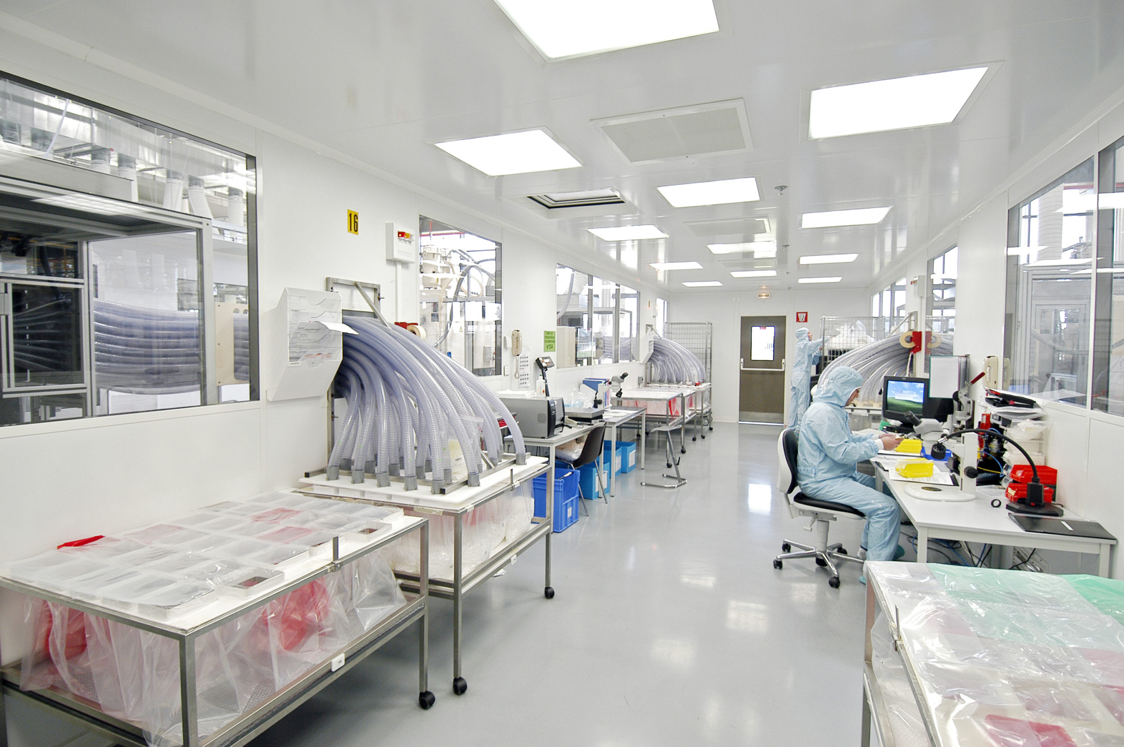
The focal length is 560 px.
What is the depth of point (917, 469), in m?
3.313
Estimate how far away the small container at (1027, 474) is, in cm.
270.6
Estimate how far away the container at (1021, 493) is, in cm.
270.0
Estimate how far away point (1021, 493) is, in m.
2.662
